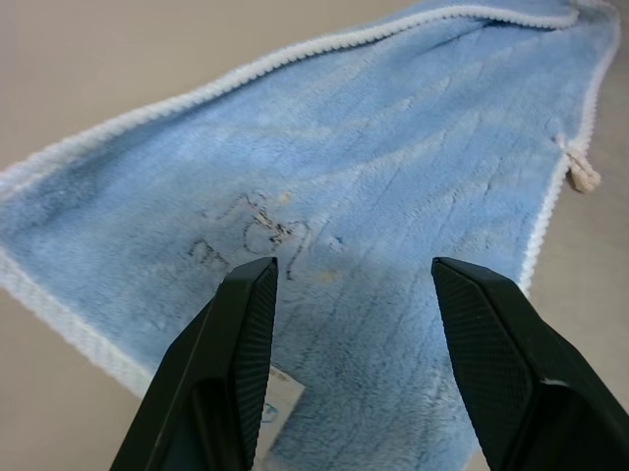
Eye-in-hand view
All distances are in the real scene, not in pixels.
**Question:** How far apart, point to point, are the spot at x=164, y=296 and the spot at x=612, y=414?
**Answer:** Looks like 12.6 centimeters.

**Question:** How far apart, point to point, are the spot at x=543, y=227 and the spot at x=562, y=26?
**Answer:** Looks like 19.5 centimeters.

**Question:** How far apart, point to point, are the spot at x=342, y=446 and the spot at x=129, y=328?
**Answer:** Looks like 7.9 centimeters.

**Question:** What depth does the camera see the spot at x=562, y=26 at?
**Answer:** I'd estimate 27.8 centimeters.

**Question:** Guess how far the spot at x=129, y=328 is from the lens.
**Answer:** Around 12.9 centimeters.

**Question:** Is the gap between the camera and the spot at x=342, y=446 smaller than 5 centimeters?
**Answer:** No.

